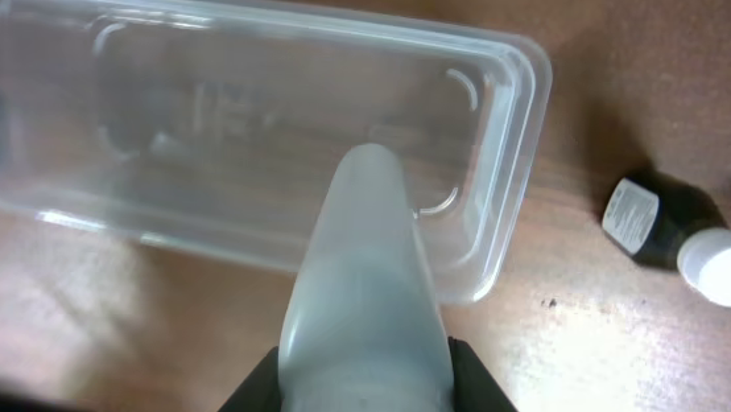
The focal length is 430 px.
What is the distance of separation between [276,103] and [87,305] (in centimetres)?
27.4

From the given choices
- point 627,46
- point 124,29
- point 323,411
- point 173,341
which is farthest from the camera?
point 173,341

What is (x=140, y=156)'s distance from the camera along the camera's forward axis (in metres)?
0.34

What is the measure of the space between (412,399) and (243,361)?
353 millimetres

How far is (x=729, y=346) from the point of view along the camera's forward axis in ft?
1.04

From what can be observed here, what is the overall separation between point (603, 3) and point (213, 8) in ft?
0.84

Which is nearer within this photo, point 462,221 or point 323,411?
point 323,411

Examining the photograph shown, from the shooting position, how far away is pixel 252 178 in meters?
0.33

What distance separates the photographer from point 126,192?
350mm

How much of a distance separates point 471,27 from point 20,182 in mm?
393

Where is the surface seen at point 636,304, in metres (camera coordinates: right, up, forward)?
(0.198, -0.072, 0.318)

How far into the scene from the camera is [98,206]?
26.5cm

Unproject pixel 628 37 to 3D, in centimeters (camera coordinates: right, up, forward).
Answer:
(16.2, 10.4, 27.1)

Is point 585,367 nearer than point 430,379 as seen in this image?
No

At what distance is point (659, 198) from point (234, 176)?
0.28 metres

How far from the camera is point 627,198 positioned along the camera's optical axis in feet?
0.88

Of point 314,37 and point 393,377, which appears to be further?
point 314,37

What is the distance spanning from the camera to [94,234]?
14.48 inches

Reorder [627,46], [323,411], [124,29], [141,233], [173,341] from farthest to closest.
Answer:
[173,341] > [124,29] > [627,46] > [141,233] > [323,411]

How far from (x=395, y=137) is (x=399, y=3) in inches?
3.45

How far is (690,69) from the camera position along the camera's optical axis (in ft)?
0.89

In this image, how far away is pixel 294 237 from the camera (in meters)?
0.34

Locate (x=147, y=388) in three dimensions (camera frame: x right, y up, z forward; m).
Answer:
(-0.218, -0.182, 0.411)
